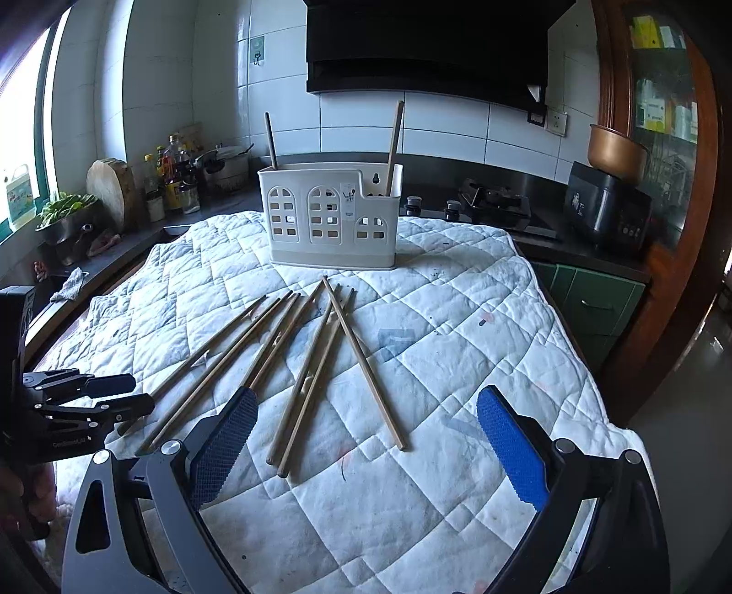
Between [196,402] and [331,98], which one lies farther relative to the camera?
[331,98]

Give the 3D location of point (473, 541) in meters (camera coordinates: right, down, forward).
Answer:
(0.070, 0.147, 0.125)

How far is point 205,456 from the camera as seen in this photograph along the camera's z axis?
65 millimetres

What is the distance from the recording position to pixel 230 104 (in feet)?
2.913

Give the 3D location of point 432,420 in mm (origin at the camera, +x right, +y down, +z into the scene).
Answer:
(53, 86, 206)

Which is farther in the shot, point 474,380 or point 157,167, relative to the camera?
point 157,167

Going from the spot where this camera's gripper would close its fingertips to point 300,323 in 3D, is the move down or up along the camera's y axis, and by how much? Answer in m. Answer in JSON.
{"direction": "up", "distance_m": 0.023}

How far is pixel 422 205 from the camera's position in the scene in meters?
0.753

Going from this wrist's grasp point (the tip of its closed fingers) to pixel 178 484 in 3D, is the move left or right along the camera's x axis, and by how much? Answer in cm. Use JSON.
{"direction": "left", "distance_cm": 4.9}

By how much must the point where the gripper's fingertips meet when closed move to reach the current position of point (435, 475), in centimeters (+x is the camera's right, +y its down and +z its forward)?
(4.8, 7.8, 3.9)

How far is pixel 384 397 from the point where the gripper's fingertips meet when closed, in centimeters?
10.2

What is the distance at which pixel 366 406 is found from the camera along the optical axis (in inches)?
8.58

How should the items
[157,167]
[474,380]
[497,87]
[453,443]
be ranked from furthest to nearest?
[157,167] → [497,87] → [474,380] → [453,443]

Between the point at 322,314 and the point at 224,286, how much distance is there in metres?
0.162

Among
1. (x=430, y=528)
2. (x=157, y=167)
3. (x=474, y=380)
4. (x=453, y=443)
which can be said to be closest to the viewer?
(x=430, y=528)

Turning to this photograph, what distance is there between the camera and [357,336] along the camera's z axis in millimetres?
286

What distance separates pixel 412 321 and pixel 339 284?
112 millimetres

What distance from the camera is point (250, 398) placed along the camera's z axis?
0.105 meters

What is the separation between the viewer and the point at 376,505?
0.498 feet

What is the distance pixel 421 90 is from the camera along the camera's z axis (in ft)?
2.459

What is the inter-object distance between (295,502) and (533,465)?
0.153 metres

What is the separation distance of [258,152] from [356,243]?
3.256ft

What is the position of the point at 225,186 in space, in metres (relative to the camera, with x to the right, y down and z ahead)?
(-0.541, -0.486, 0.925)

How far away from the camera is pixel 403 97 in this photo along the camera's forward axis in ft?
2.709

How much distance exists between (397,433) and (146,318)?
34.9cm

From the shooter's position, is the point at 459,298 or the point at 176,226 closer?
the point at 459,298

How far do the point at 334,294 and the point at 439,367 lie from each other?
0.146 metres
